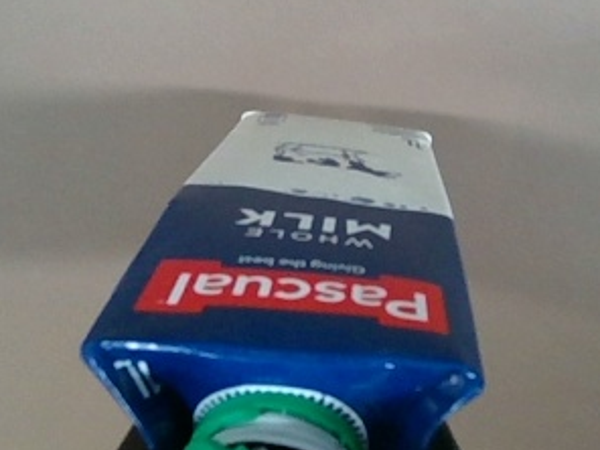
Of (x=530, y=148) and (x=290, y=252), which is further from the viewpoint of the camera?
(x=530, y=148)

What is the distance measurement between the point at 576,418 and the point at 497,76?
0.677 feet

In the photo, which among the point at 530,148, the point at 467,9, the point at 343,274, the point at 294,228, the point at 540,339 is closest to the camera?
the point at 343,274

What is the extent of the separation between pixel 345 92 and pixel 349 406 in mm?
265

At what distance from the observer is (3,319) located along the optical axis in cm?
42.9

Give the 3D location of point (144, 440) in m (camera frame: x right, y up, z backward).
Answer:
(-0.026, -0.037, -0.139)

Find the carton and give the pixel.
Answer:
(301, 294)

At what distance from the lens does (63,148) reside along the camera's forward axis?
0.40 metres

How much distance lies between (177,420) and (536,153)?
0.978 ft

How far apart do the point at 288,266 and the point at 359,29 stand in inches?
9.25

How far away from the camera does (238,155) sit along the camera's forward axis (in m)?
0.23

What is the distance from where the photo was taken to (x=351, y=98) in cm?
38.3

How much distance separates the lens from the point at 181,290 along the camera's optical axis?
0.15 meters

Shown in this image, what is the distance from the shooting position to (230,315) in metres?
0.14

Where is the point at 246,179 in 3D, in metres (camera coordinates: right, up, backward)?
(-0.014, 0.012, -0.211)

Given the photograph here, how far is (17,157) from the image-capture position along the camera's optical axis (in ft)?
1.30

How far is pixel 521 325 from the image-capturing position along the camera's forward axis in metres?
0.43

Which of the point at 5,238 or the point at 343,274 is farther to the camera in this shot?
the point at 5,238
